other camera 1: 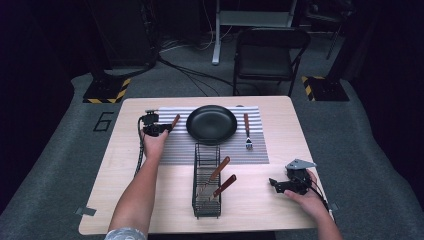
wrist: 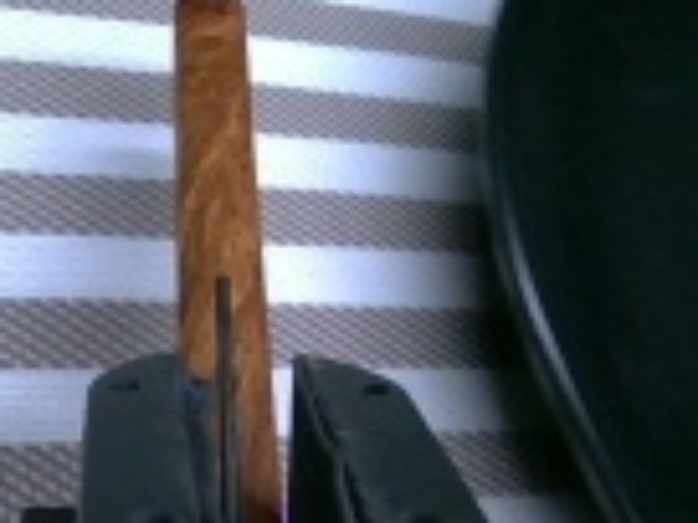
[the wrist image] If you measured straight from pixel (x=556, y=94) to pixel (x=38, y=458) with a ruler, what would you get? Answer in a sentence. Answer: The distance is about 115 millimetres.
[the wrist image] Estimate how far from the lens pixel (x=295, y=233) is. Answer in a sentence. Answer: The camera is 186 millimetres from pixel (x=295, y=233).
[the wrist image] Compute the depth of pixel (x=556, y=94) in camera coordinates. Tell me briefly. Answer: 209 millimetres or so.
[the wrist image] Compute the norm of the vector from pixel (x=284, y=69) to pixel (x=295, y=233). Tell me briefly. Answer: approx 37 millimetres
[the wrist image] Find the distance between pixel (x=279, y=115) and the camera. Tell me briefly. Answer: Maybe 200 millimetres.
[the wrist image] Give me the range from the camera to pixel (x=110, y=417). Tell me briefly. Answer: Somewhere near 90 millimetres.
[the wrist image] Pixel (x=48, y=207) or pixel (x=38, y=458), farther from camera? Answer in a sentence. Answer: The farther one is pixel (x=48, y=207).
